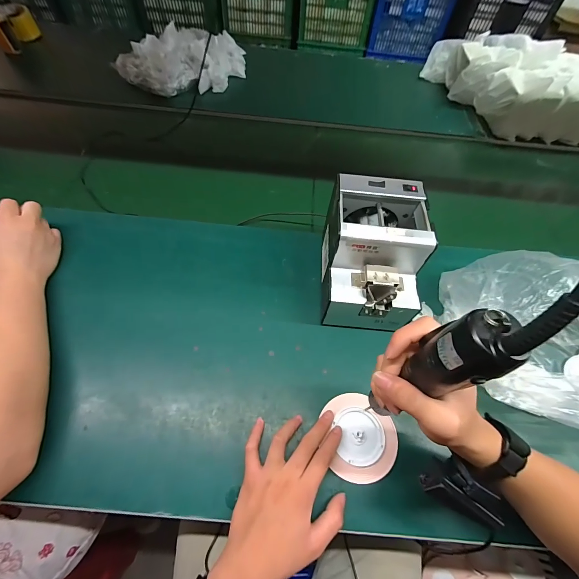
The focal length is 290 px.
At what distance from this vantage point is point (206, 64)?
0.794 meters

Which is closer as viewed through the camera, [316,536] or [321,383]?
[316,536]

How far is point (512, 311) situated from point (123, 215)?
2.085 feet

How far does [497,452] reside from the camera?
0.849 feet

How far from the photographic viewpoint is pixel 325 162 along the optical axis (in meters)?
0.768

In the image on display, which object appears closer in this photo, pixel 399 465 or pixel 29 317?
pixel 399 465

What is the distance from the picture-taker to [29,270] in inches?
16.91

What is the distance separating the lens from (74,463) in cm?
34.3

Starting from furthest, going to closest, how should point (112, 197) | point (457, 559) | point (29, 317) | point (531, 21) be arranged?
point (531, 21)
point (457, 559)
point (112, 197)
point (29, 317)

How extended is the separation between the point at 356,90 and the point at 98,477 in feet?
3.667

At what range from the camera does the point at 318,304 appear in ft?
1.546

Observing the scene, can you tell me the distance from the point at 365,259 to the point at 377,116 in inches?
27.42

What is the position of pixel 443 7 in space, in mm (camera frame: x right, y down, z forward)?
(852, -1556, 1608)

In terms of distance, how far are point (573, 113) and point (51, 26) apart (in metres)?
1.527

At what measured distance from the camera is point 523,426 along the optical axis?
40.3cm

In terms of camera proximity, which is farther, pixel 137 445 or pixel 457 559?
pixel 457 559

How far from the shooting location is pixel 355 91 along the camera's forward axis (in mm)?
921

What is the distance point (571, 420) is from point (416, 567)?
1.130 ft

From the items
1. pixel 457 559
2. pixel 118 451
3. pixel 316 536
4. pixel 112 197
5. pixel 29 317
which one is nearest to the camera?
pixel 316 536

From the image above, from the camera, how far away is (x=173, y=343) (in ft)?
1.392

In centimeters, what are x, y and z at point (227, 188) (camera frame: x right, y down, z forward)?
(-13.9, -22.5, 64.9)

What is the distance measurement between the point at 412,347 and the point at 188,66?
36.01 inches

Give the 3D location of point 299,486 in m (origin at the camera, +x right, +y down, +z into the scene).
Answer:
(0.011, 0.216, 0.319)
